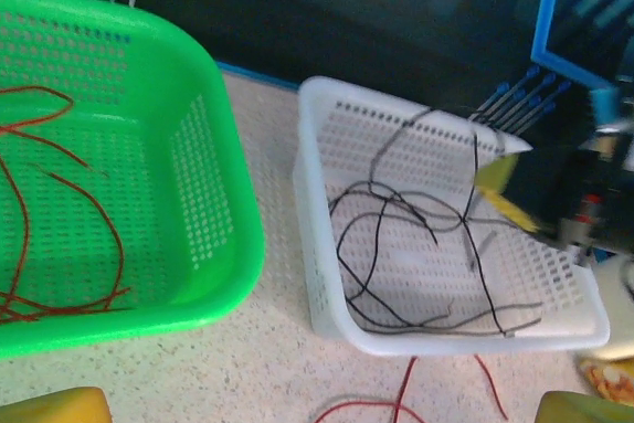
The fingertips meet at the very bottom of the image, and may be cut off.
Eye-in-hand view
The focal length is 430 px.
Q: the depth at the white basket at (423, 278)?
(a) 49.6 centimetres
(b) 244.6 centimetres
(c) 84.5 centimetres
(d) 143.7 centimetres
A: (a)
Q: Which way to the white basket at (423, 278) from the tool tip, left or right?
(a) right
(b) left
A: (a)
Q: Is the green basket at (151, 126) sitting left or right of the fingertips?
(a) right
(b) left
A: (b)
Q: What distance along the pointing axis separates the jaws from the green basket at (151, 126)?
(a) 17.5 centimetres
(b) 34.2 centimetres
A: (b)
